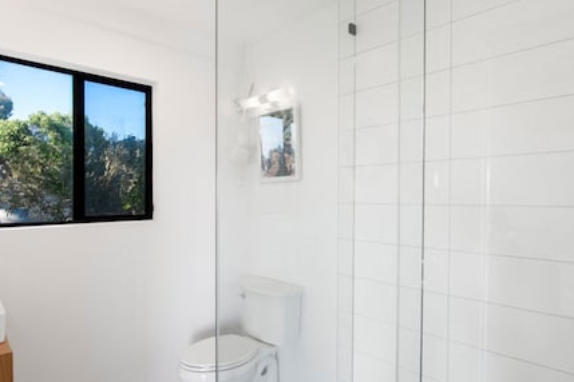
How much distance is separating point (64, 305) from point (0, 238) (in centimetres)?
50

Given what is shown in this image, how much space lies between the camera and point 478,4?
5.40 feet

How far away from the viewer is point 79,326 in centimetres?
202

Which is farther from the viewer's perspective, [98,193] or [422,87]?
[98,193]

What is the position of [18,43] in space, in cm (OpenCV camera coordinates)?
(-141, -77, 186)

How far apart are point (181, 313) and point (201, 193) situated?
85 centimetres

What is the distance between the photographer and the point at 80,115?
2.18 m

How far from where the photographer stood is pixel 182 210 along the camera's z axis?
8.26 feet

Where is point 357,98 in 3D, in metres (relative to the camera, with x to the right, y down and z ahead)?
(0.33, -0.44, 1.79)

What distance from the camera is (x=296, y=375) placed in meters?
1.74

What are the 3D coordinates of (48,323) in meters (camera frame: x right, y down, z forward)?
(-1.32, 0.74, 1.91)

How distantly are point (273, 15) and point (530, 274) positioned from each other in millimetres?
1550

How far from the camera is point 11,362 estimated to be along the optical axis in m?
1.33

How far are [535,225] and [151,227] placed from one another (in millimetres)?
2050

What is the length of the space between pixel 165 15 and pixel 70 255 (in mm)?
1618

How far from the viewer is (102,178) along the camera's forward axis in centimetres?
227

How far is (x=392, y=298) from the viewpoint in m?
1.76

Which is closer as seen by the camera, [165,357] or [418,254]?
[418,254]

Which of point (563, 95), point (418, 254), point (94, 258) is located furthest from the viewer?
point (94, 258)

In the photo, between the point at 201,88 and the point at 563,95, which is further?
the point at 201,88

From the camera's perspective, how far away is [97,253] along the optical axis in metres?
2.11

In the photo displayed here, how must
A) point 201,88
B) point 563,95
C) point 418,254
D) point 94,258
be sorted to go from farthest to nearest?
point 201,88
point 94,258
point 418,254
point 563,95

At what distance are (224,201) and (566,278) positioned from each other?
1390 mm
